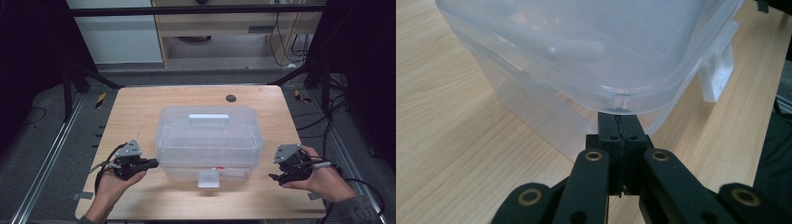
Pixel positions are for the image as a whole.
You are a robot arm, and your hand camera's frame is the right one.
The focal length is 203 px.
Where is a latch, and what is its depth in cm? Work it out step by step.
Location: (717, 77)
Edge pixels: (703, 96), (737, 23)
Apparent size = √((737 - 703)² + (96 - 23)²) = 81 px
True size ≈ 7.8 cm
Depth = focal length · true size / apparent size = 203 · 7.8 / 81 = 19.5 cm
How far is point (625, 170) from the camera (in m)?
0.08
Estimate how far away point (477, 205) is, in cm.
17.6
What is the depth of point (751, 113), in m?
0.26
